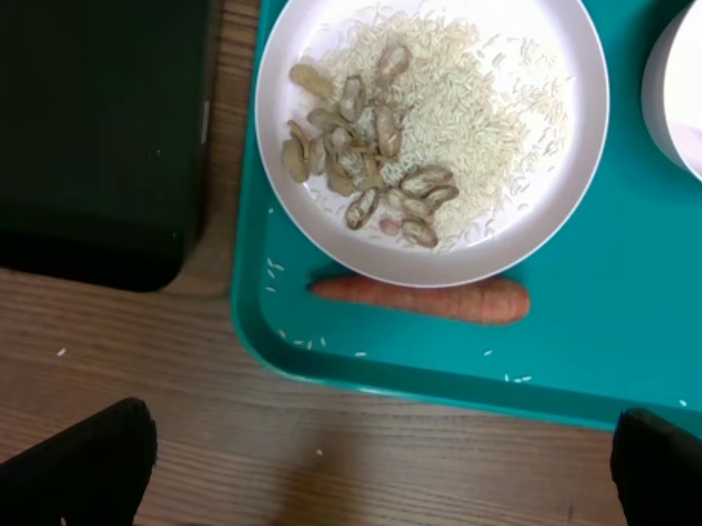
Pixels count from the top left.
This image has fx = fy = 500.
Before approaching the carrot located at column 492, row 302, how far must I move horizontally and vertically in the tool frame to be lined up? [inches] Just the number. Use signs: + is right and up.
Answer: 2.4, -3.1
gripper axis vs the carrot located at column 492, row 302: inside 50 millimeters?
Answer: No
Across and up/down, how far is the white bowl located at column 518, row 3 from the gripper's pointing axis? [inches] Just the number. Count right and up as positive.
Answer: 2.8, 2.9
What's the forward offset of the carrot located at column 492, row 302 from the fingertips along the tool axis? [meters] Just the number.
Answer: 0.171
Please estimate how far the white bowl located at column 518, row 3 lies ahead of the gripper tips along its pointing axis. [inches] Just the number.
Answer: 8.7
